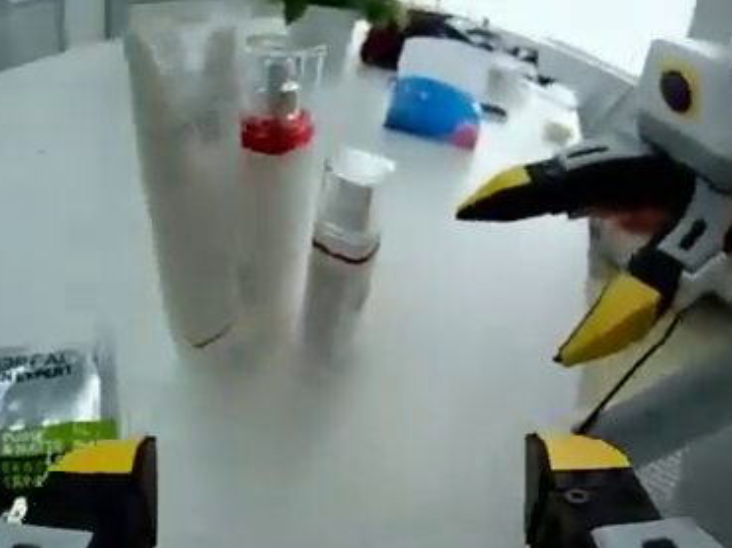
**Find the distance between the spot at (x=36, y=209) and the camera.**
Approximately 0.287 m.

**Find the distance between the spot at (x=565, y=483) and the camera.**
Approximately 0.077 m.

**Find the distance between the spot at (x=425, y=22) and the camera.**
Approximately 0.925 m.

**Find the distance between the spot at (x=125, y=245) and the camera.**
Approximately 0.282 m.

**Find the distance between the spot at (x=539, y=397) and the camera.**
Approximately 0.254 m.

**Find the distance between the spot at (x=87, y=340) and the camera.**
Approximately 0.212 m.

